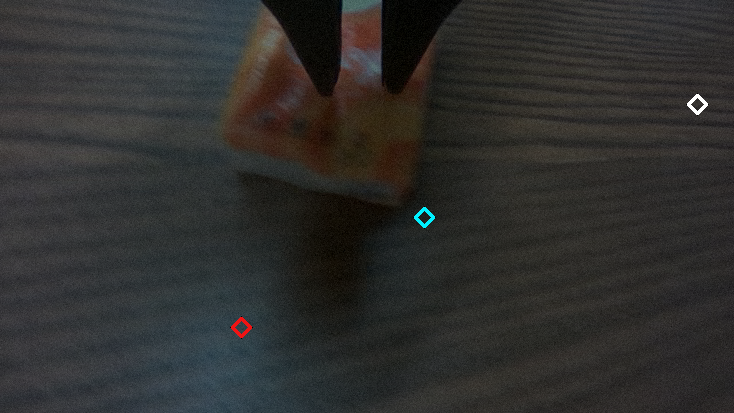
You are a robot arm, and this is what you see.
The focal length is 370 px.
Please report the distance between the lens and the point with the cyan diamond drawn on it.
Around 121mm
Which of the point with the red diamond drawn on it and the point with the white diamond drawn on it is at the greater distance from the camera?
The point with the white diamond drawn on it
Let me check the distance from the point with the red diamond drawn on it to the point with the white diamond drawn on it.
Around 187mm
